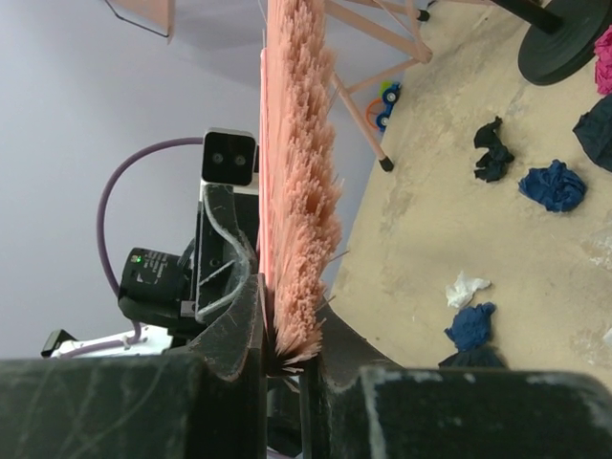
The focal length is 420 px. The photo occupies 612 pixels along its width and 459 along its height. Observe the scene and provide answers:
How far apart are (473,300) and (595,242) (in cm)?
13.7

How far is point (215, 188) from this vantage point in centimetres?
30.5

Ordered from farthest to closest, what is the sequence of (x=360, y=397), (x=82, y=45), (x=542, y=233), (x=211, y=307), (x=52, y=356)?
(x=82, y=45), (x=52, y=356), (x=542, y=233), (x=211, y=307), (x=360, y=397)

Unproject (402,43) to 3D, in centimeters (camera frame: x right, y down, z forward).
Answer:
(15.2, -29.6, 66.8)

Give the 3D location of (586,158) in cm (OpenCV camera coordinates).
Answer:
(25.4, -6.5, 38.4)

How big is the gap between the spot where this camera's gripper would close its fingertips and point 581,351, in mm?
296

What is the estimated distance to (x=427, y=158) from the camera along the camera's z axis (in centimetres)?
64.2

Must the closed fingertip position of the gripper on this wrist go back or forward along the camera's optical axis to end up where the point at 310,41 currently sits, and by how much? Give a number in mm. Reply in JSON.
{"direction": "back", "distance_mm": 60}

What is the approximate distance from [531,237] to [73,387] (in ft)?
1.472

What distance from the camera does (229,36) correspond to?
0.788 meters

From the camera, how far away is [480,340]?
407mm

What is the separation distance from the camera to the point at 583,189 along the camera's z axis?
369 mm

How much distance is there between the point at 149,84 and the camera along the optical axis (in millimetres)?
757

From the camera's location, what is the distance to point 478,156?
0.531m

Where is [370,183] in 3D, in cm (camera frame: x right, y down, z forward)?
(12.4, -9.0, 81.2)

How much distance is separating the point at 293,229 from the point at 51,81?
0.812m

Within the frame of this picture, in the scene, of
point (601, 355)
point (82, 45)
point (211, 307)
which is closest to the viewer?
point (211, 307)

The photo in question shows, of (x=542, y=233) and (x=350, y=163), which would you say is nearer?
(x=542, y=233)

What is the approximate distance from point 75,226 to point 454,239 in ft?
2.141

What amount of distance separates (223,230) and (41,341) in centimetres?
70.9

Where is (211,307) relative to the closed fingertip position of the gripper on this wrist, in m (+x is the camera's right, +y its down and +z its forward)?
(-0.048, 0.018, 0.098)

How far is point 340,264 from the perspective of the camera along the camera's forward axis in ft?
2.684

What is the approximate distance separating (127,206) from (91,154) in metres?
0.113

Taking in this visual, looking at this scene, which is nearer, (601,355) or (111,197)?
(601,355)

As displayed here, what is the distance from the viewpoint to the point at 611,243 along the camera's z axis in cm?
33.7

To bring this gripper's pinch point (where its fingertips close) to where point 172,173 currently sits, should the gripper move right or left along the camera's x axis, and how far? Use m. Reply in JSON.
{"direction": "left", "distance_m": 0.245}
